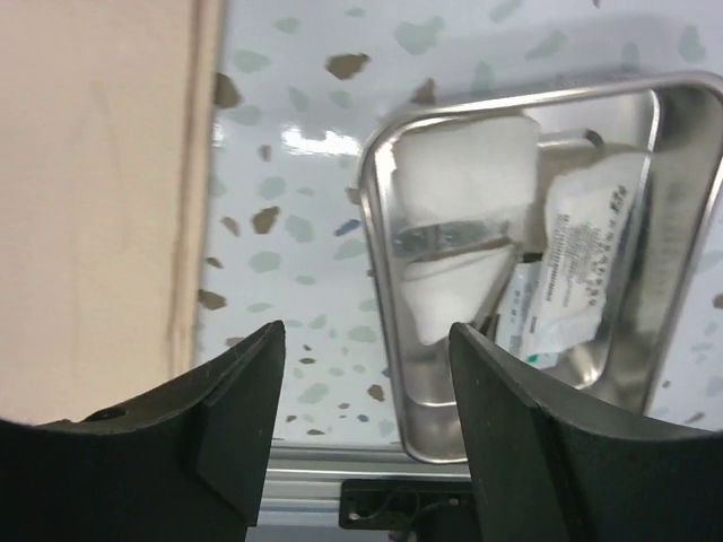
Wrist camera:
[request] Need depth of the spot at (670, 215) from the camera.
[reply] 226mm.
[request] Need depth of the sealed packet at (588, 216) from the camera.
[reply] 237mm.
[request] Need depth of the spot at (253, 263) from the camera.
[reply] 264mm.
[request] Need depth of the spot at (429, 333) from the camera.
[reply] 282mm.
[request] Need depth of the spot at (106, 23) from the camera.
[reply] 188mm.
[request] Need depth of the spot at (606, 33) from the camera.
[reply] 198mm.
